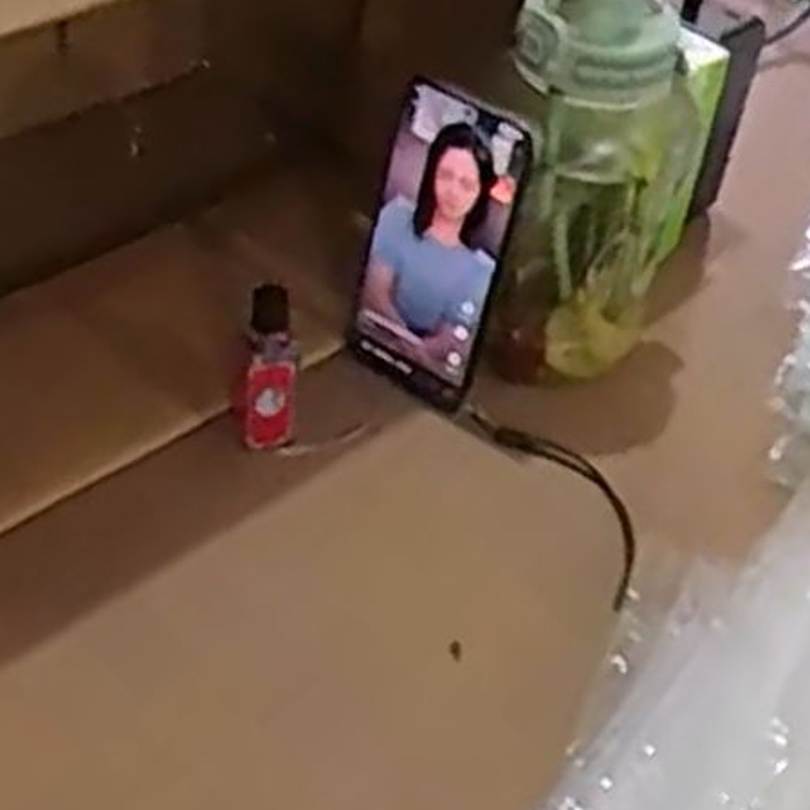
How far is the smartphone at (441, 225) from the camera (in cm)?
70.8
